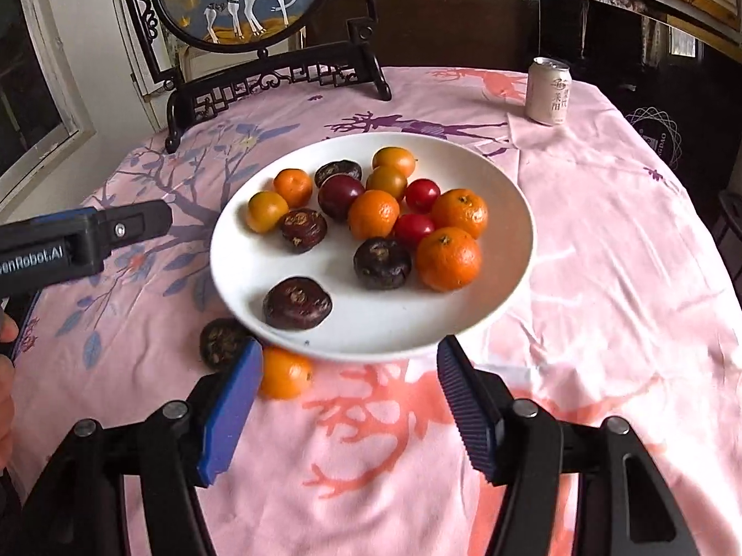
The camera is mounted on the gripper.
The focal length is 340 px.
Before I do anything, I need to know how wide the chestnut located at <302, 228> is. 0.035 m.
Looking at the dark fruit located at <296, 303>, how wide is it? 0.045 m.
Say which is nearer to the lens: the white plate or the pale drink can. The white plate.
